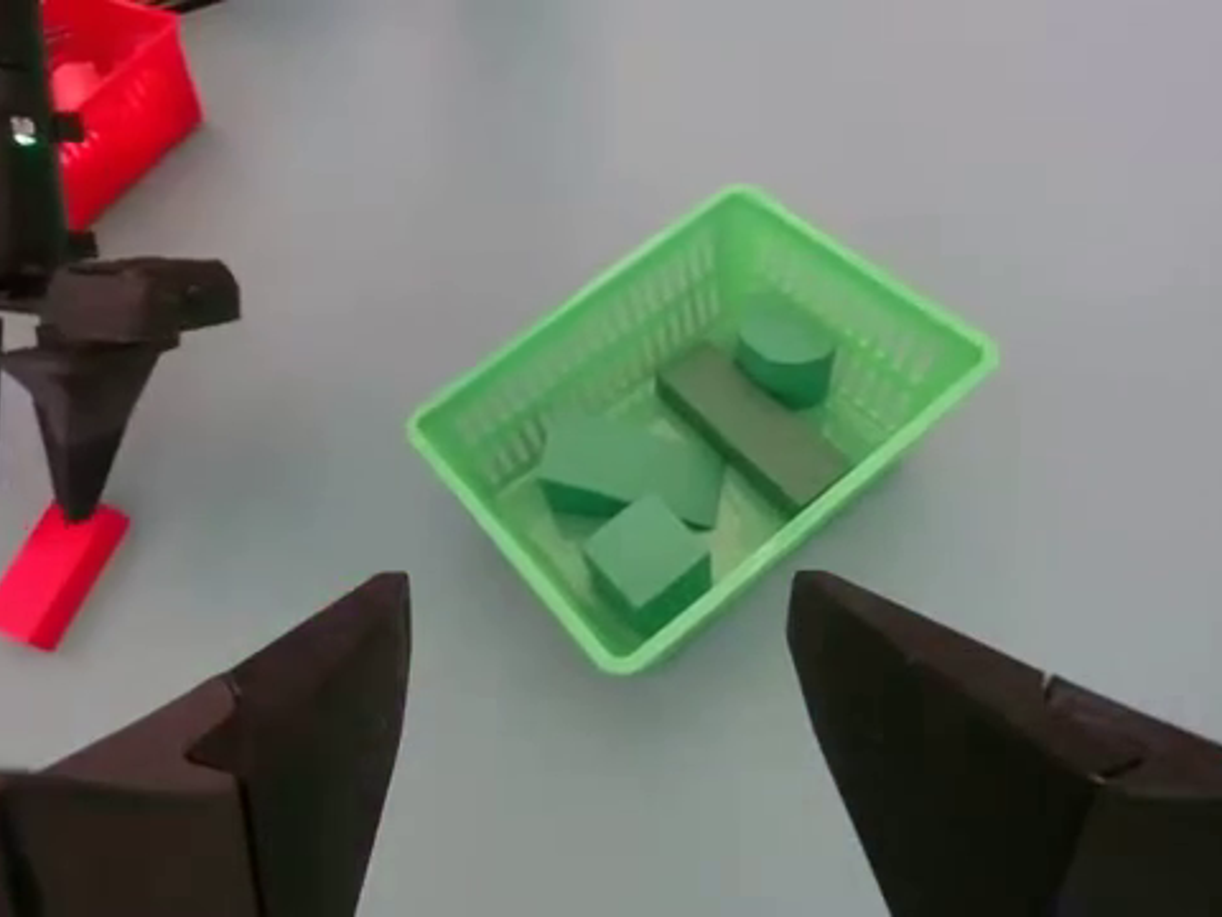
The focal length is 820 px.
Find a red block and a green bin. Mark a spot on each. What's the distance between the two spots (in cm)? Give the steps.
Red block: at (44, 587), depth: about 31.7 cm
Green bin: at (739, 250), depth: about 29.6 cm
Offset across the image: about 29.2 cm
Depth offset = 31.7 - 29.6 = 2.1 cm
Total distance = sqrt(offset across the image^2 + depth offset^2) = sqrt(29.2^2 + 2.1^2) = 29.3 cm
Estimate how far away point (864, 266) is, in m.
0.260
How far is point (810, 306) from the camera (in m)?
0.284
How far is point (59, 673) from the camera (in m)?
0.312
